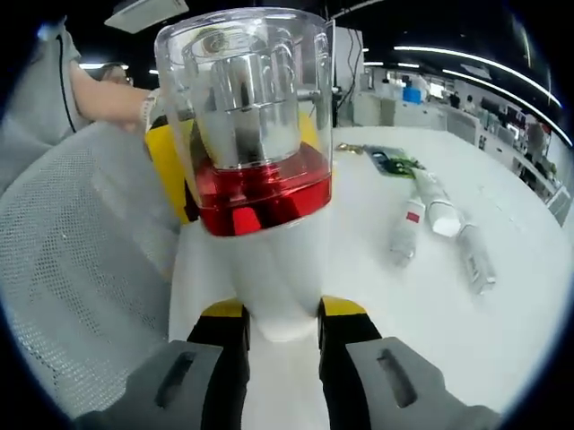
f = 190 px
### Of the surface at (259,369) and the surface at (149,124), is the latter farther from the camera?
yes

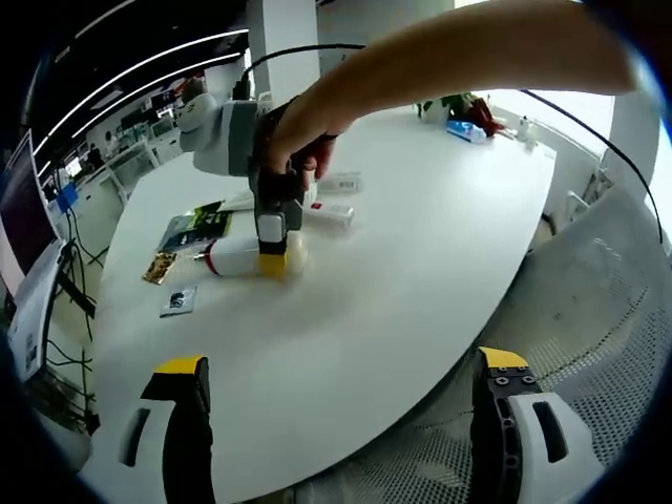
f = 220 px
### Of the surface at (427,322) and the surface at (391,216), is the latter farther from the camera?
yes

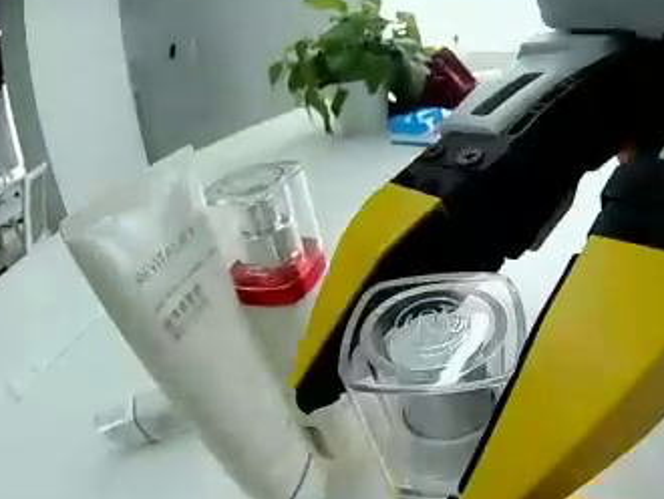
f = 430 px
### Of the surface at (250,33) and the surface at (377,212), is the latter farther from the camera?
no

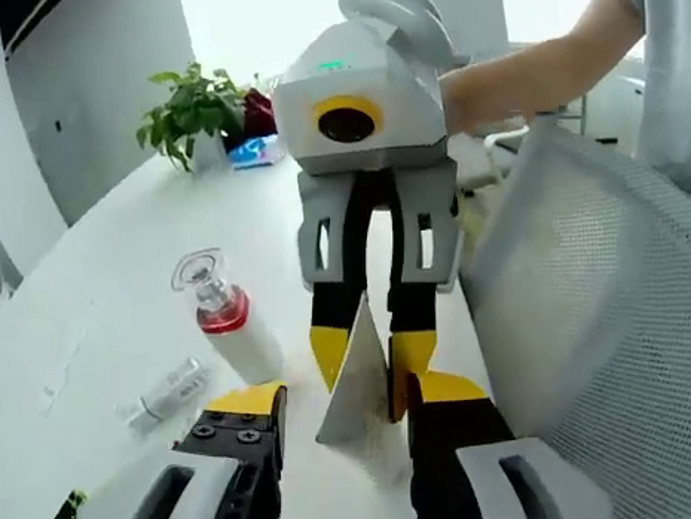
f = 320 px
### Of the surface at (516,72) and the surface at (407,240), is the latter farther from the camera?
no

